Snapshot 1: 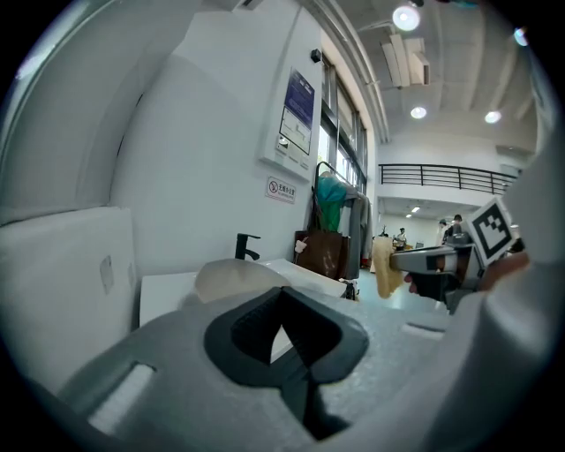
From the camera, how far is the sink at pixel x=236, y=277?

1.5 feet

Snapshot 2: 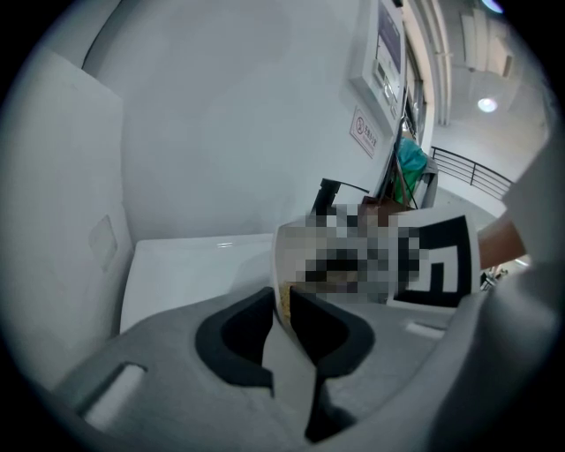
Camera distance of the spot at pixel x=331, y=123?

1.1 feet

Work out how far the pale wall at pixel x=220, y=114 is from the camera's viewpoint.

0.6 feet

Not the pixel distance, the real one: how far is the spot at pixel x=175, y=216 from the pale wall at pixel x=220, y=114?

0.7 feet

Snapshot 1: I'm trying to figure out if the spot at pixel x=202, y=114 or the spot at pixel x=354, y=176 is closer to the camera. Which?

the spot at pixel x=202, y=114

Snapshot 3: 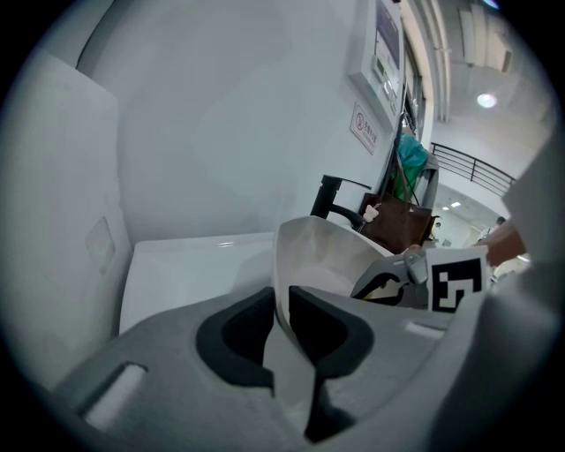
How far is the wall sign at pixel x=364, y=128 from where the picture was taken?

1.4 feet

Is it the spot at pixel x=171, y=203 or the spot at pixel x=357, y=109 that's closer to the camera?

the spot at pixel x=171, y=203

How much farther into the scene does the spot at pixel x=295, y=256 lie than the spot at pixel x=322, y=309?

0.5 feet

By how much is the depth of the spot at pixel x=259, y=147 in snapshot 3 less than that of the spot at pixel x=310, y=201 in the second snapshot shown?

0.5 feet

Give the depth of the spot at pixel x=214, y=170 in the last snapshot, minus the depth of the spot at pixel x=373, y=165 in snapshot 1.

-11.2 feet

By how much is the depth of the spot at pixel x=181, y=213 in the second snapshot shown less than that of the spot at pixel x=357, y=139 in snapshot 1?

9.1 feet

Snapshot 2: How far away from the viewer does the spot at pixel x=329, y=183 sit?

0.9 feet

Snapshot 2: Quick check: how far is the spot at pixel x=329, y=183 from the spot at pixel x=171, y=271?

1.1 feet

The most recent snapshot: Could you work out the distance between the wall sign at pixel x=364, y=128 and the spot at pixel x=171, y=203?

2.2 feet

